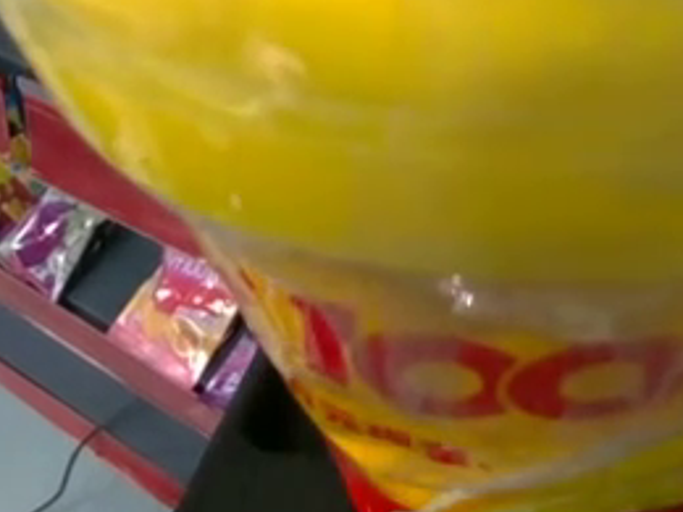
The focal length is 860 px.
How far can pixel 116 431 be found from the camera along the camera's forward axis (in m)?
1.24

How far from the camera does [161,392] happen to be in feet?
2.67

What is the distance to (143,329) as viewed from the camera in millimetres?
823

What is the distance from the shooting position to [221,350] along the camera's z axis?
79.0 centimetres

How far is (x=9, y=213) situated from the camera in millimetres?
934

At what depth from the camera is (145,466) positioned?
1.21 meters

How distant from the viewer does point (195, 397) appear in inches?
30.72
